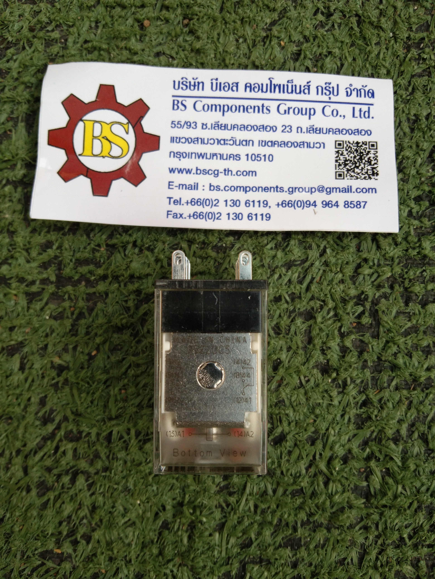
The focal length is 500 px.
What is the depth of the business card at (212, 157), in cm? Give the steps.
Endpoints: (39, 139), (395, 158)
True size ~ 9.0 cm
Size in pixels = sqrt((395 - 39)**2 + (158 - 139)**2) = 357 px
Distance = focal length * true size / size in pixels = 500 * 9.0 / 357 = 12.6 cm
